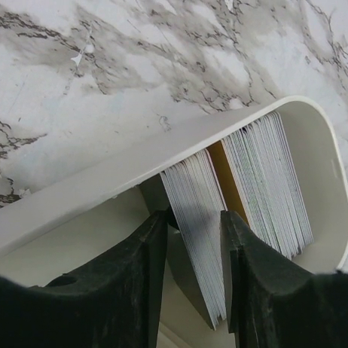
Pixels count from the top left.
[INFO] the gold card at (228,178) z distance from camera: 0.164 meters
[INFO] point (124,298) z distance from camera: 0.072 meters
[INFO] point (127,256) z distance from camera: 0.091 meters
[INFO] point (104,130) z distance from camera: 0.189 meters
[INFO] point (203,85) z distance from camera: 0.220 meters
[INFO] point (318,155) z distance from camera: 0.174 meters
